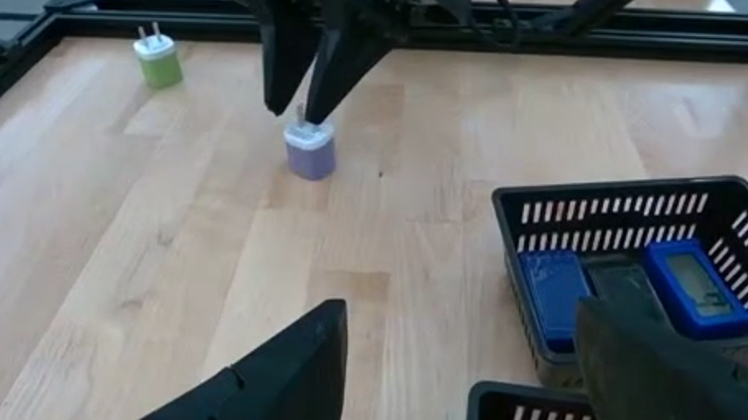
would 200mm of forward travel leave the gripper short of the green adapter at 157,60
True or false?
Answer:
true
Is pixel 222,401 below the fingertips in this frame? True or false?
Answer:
True.
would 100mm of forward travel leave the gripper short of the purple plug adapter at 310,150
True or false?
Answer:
true
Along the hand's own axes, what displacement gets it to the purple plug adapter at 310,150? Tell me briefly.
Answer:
It's 79mm left, 23mm down and 265mm forward.
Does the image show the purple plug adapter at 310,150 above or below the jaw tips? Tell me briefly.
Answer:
In the image, the purple plug adapter at 310,150 is above the jaw tips.
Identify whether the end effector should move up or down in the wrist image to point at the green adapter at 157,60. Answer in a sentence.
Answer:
For the fingers to point right at the green adapter at 157,60, the wrist-cam view says move up.
